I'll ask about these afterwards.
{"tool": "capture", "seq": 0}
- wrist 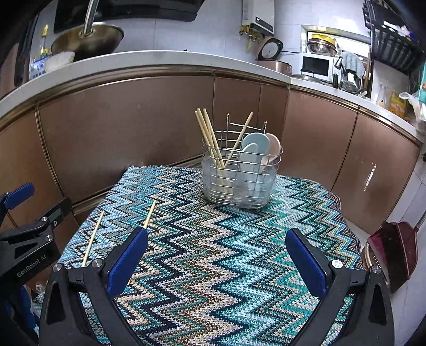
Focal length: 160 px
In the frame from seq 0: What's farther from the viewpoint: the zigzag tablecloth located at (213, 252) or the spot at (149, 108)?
The spot at (149, 108).

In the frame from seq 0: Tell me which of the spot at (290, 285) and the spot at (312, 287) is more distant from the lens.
The spot at (290, 285).

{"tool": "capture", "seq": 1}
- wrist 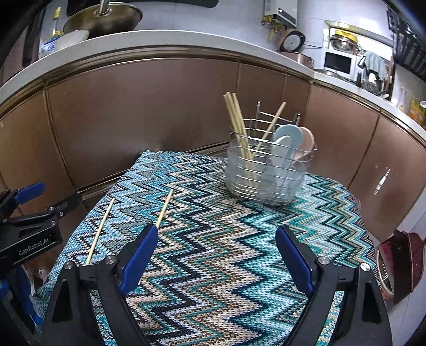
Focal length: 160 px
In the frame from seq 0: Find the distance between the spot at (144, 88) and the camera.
36.5 cm.

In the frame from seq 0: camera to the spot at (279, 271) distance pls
21.5 cm.

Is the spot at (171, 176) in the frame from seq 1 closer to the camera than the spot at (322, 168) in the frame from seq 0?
Yep.

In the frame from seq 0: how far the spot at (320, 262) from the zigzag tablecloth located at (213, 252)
20.2 cm.

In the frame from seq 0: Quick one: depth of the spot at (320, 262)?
7.0 cm.

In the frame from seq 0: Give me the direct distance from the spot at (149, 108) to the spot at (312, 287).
49.8 cm.

